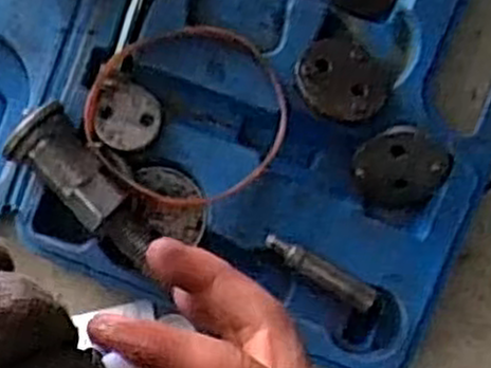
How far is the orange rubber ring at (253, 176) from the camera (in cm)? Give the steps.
Edges: (82, 117), (289, 117)
True size ≈ 9.4 cm
Size in the image = 289 - 82 = 207 px
Focal length ≈ 830 px
Distance from the camera = focal length × true size / size in the image = 830 × 9.4 / 207 = 37.7 cm
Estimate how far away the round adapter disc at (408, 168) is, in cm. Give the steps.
Edges: (351, 167), (452, 167)
True size ≈ 4.5 cm
Size in the image = 452 - 351 = 101 px
Distance from the camera = focal length × true size / size in the image = 830 × 4.5 / 101 = 37.0 cm
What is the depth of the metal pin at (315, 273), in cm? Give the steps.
Edges: (265, 239), (374, 304)
True size ≈ 5.7 cm
Size in the image = √((374 - 265)² + (304 - 239)²) = 127 px
Distance from the camera = focal length × true size / size in the image = 830 × 5.7 / 127 = 37.3 cm
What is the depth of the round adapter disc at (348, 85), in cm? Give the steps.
Edges: (295, 79), (390, 79)
True size ≈ 4.2 cm
Size in the image = 390 - 295 = 95 px
Distance from the camera = focal length × true size / size in the image = 830 × 4.2 / 95 = 36.7 cm
